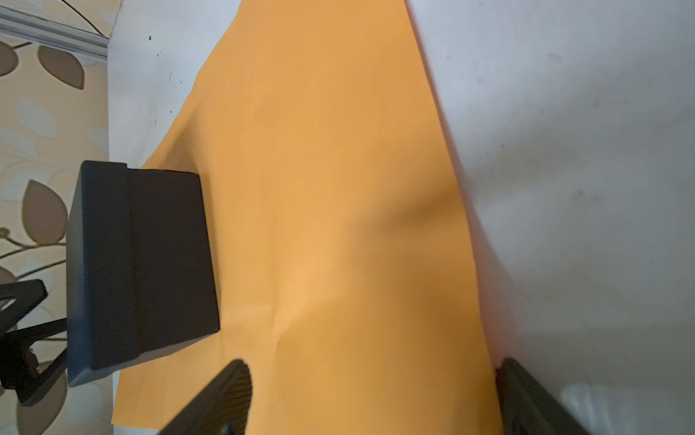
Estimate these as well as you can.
**Question:** Is point [120, 132] more in the foreground than point [671, 317]?
**Answer:** no

**Question:** Which sits closer to the camera, point [518, 238] or point [346, 11], in this frame? Tell me briefly.
**Answer:** Closer: point [518, 238]

**Question:** What distance is point [403, 88] from the camera at in cm? Tell me briefly.
**Answer:** Somewhere near 11.7 cm.

**Question:** how far away is point [198, 63] from the camera in this shot
Give it in cm. Answer in a sentence.
**Answer:** It's about 28.4 cm away.

**Question:** Measure the straight-line distance from point [346, 11] to point [198, 63]. Give it in cm. Answer in a sentence.
**Answer:** It comes to 19.9 cm.

**Question:** Range to point [388, 107] in cm? Tell me briefly.
**Answer:** Looks like 12.3 cm.

**Question:** How far are point [403, 88] and point [671, 317] from each other in cm? Tell me briefly.
**Answer:** ~10.0 cm

